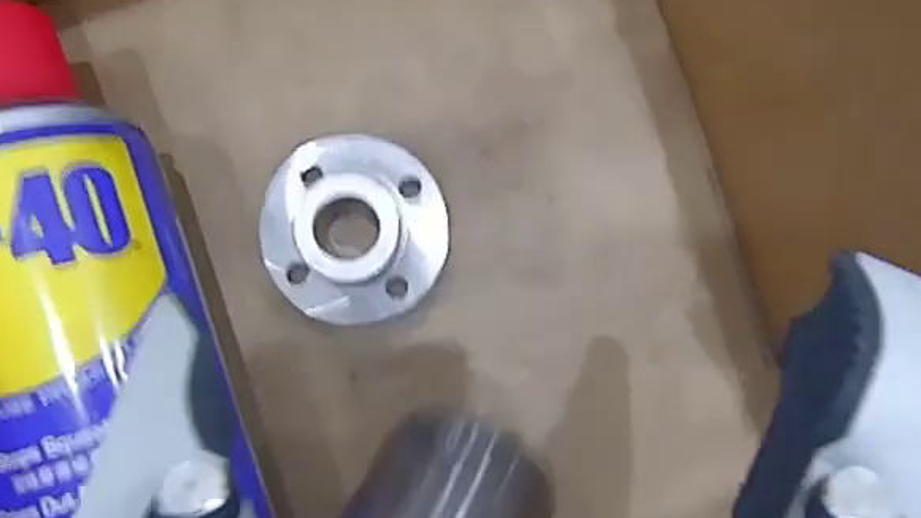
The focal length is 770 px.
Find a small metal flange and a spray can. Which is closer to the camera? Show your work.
Small metal flange: at (353, 224), depth ≈ 23.0 cm
Spray can: at (35, 213), depth ≈ 17.0 cm
Compare the depths: 17.0 < 23.0
Closer to the camera: spray can
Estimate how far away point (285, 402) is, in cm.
23.0
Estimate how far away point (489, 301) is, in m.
0.231
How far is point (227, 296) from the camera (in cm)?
23.0
